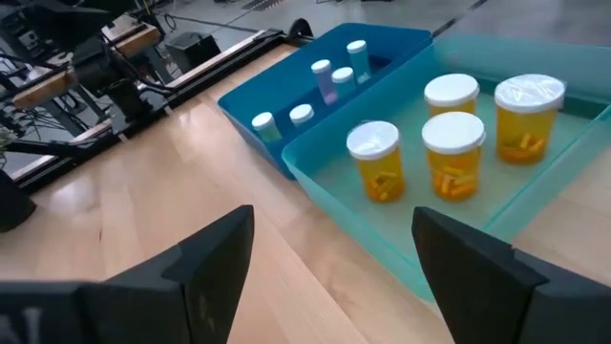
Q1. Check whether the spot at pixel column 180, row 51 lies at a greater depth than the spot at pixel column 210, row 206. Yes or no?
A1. Yes.

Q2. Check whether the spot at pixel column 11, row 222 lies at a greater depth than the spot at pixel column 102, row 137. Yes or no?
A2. No.

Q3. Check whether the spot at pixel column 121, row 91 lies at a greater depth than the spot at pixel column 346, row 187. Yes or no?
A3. Yes.

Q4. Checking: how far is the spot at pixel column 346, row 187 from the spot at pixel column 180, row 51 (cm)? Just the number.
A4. 272

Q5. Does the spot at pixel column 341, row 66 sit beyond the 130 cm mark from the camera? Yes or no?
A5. No.

